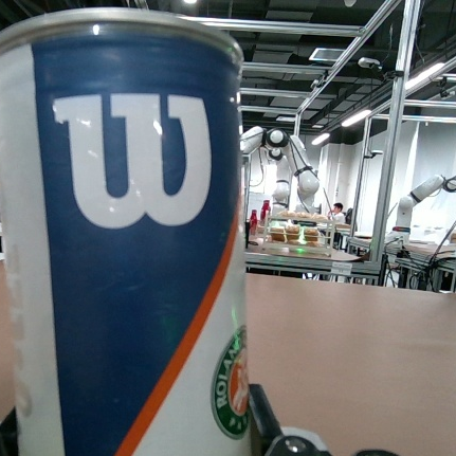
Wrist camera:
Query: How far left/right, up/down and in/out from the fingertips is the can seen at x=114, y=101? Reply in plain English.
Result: The arm brings its fingertips to the can by translating the gripper 0.001 metres to the left, 0.100 metres up and 0.075 metres back.
